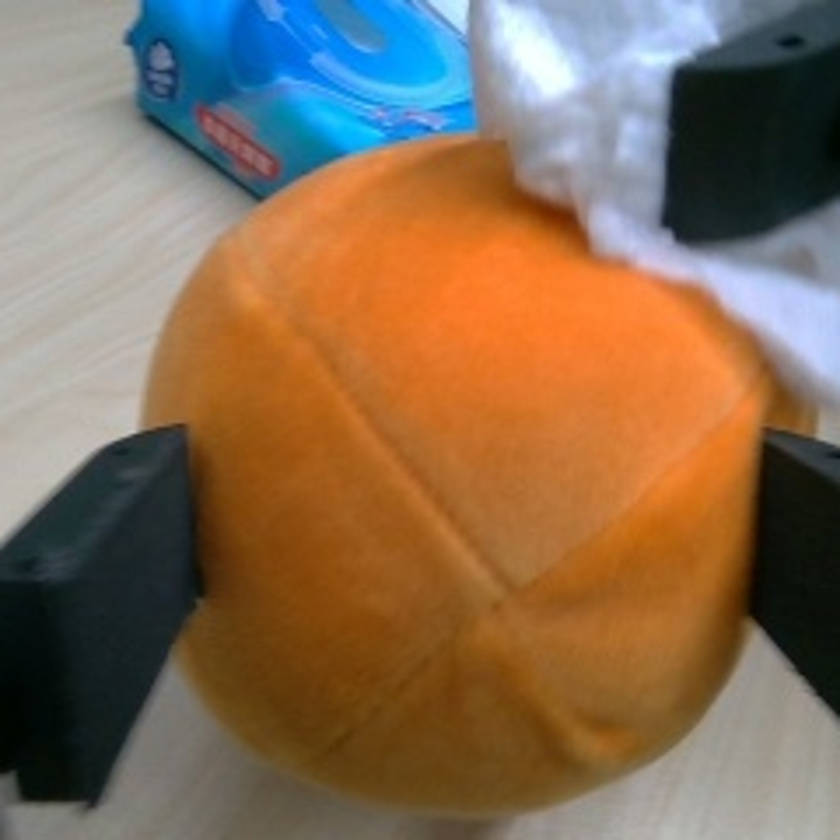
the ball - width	8.0 centimeters
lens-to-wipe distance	9.7 centimeters
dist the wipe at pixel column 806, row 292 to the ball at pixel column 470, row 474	5.4 centimeters
